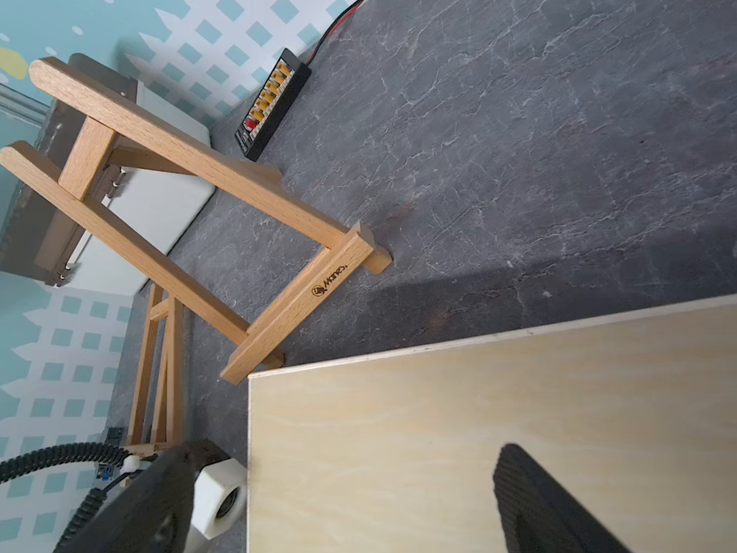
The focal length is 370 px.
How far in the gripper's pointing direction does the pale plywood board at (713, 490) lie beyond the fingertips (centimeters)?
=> About 2.9 centimeters.
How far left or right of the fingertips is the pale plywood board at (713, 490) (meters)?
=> 0.142 meters to the right.
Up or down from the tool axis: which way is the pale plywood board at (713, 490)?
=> Down.
